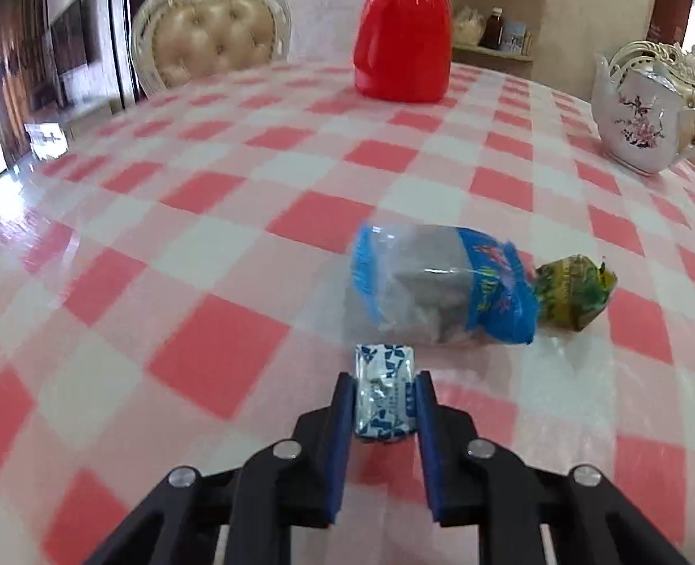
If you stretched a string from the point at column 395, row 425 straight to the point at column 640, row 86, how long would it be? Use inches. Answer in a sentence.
The estimated distance from the point at column 640, row 86 to the point at column 395, row 425 is 19.7 in.
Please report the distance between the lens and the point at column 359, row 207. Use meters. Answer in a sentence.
The range from the camera to the point at column 359, row 207 is 0.241 m.
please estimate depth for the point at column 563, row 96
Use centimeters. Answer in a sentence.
Relative to the camera, the point at column 563, row 96 sits at a depth of 62.2 cm.
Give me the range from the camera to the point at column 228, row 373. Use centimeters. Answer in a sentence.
Seen from the camera, the point at column 228, row 373 lies at a depth of 14.9 cm.
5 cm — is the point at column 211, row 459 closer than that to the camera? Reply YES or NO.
NO
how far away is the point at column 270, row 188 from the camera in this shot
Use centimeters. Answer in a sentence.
Along the camera's viewing axis, the point at column 270, row 188 is 26.1 cm out.
